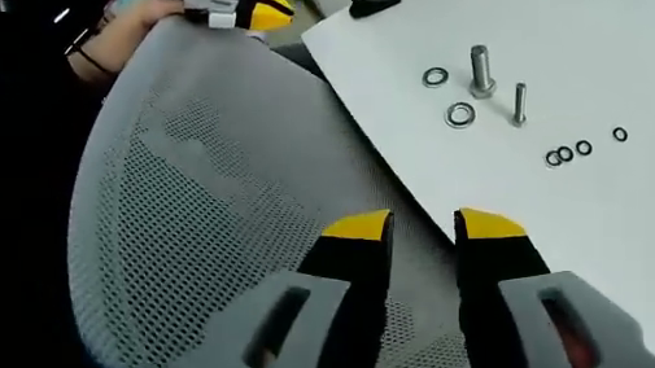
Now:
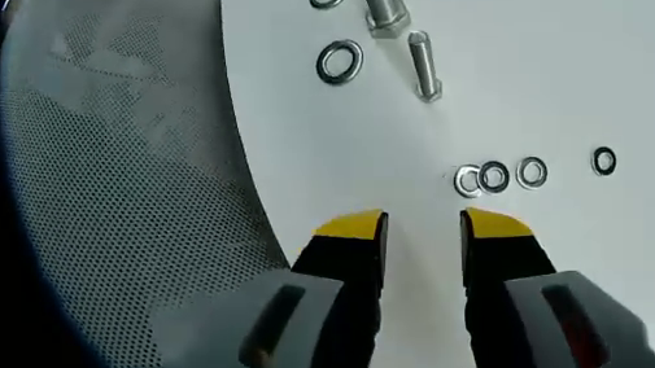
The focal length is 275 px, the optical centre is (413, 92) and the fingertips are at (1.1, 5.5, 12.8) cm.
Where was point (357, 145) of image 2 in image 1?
[486, 157]
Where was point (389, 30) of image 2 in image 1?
[487, 92]
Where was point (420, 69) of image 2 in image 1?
[518, 105]
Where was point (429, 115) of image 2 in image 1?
[523, 133]
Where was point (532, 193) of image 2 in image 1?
[585, 160]
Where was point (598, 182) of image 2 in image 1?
[621, 146]
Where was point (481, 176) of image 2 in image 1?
[559, 155]
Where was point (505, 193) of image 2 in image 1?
[571, 161]
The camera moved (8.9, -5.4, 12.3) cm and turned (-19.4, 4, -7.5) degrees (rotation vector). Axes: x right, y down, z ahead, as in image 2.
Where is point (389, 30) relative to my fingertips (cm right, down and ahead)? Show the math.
In image 1: (487, 92)
Lens distortion: small
Without the rotation = (487, 92) rotated by (19.4, -4, 7.5) degrees = (476, 5)
Shift in x = 476 - 389 = 87 px
Pixels from centre = 476 - 413 = 63 px
Depth = (focal length * move right - pixels from centre * move ahead) / shift = (275 * 8.9 - 63 * 12.3) / 87 = (2447.5 - 774.9) / 87 = 1672.6 / 87 = 19.2 cm
Right of the camera = (x - centre x) * depth / focal length = (389 - 413) * 19.2 / 275 = -1.7 cm
Down from the camera = (y - centre y) * depth / focal length = (30 - 92) * 19.2 / 275 = -4.3 cm
Offset = (right, down, depth) - fingertips = (-1.7, -4.3, 19.2) - (1.1, 5.5, 12.8) = (-2.8, -9.8, 6.4) cm
Between the fingers? no
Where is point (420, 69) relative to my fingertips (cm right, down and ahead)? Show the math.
In image 1: (518, 105)
Lens distortion: too large to triangulate
Depth by eye: about 14.0 cm
Right of the camera = (x - centre x) * depth / focal length = (420 - 413) * 14.0 / 275 = 0.4 cm
Down from the camera = (y - centre y) * depth / focal length = (69 - 92) * 14.0 / 275 = -1.2 cm
Offset = (right, down, depth) - fingertips = (0.4, -1.2, 14.0) - (1.1, 5.5, 12.8) = (-0.7, -6.7, 1.2) cm
Between the fingers? no
